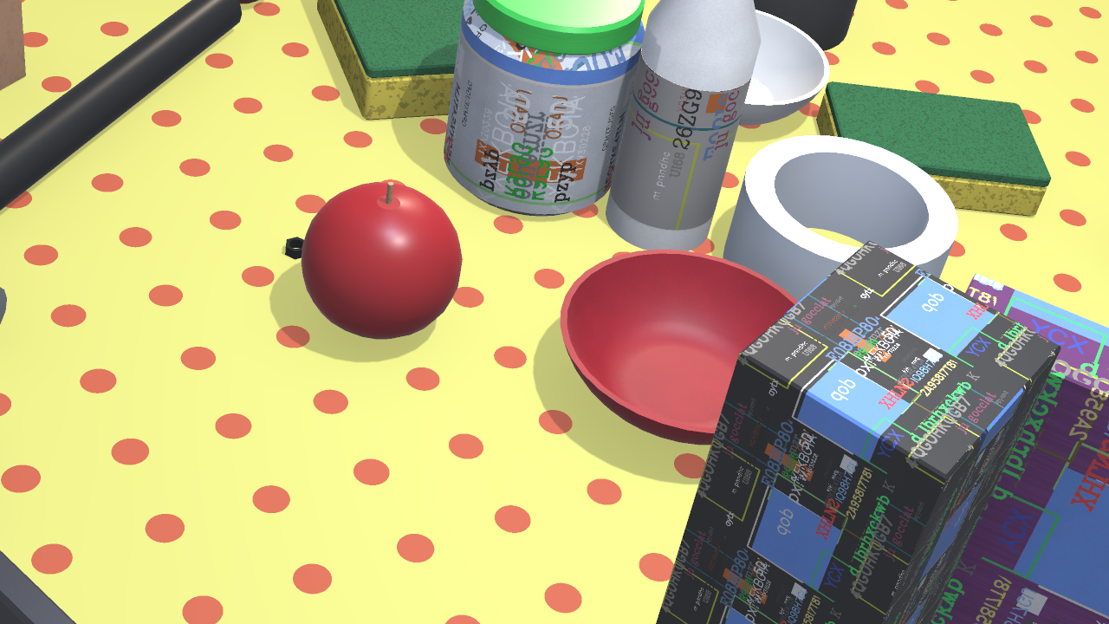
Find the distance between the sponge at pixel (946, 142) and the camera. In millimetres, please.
886 mm
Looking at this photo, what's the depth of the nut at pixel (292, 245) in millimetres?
776 mm
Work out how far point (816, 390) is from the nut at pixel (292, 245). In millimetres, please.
368 mm
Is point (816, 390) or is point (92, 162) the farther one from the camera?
point (92, 162)
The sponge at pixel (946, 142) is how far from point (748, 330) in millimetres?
200 mm
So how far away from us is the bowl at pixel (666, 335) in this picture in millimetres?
765 mm
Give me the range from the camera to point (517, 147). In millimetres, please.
792 mm
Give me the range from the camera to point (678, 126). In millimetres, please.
769 mm
